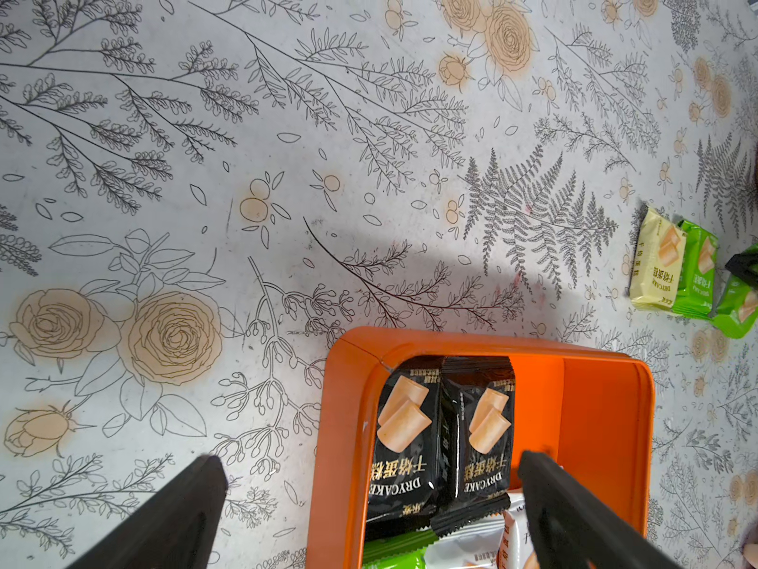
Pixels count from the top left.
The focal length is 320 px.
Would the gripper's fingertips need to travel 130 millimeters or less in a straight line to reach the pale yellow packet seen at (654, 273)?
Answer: No.
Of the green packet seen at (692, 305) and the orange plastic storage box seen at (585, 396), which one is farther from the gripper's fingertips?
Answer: The green packet.
